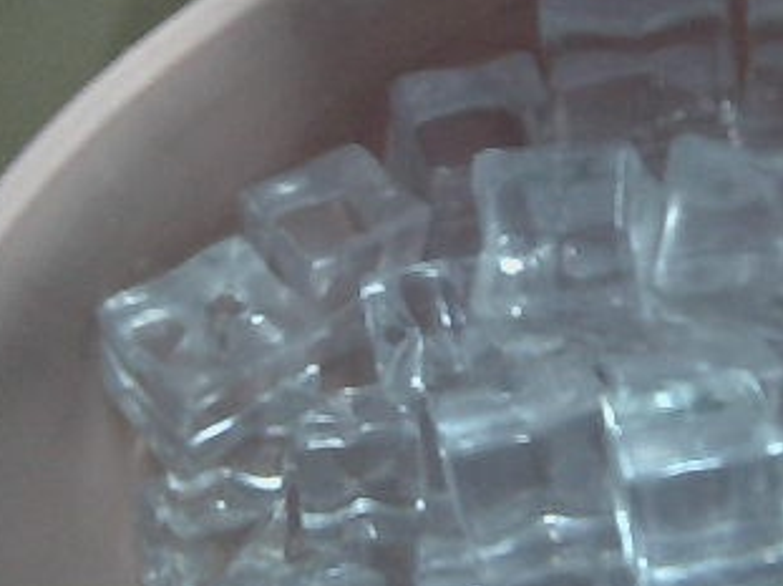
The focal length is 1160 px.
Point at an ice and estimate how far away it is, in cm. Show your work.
Pixel: (328, 220)
Edges: (269, 263), (395, 184)
Apparent size = sqrt((395 - 269)^2 + (263 - 184)^2) = 149 px
Actual size: about 2.1 cm
Depth = focal length * actual size / apparent size = 1160 * 2.1 / 149 = 16.3 cm
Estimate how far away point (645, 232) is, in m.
0.149
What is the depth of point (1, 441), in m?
0.145
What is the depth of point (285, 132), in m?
0.161
